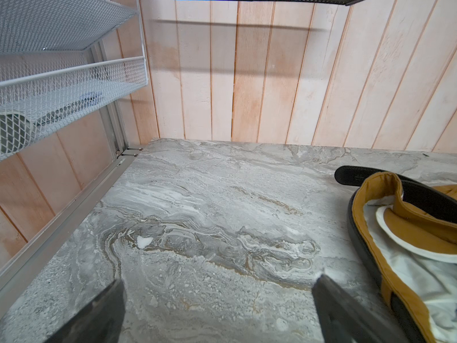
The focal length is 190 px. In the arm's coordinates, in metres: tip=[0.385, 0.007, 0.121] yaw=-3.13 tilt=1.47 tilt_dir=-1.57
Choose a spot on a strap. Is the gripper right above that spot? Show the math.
Strap: at (426, 198)
Going straight down, the gripper lands: below the picture
Offset right in the picture ≈ 0.279 m
Offset up in the picture ≈ 0.148 m
Picture right, in the arm's axes = (cos(yaw), sin(yaw)) = (cos(-3.13), sin(-3.13)) = (-1.000, -0.012)
Picture up, in the arm's axes = (-sin(yaw), cos(yaw)) = (0.012, -1.000)
Move = offset right × picture right + offset up × picture up = 0.279 × (-1.000, -0.012) + 0.148 × (0.012, -1.000) = (-0.277, -0.151) m
Target = tip + move = (0.385, 0.007) + (-0.277, -0.151) = (0.108, -0.144) m
Length of the move = √((-0.277)² + (-0.151)²) = 0.315 m
Lined up (within 0.02 m)? 0.315 ≥ 0.02, so no
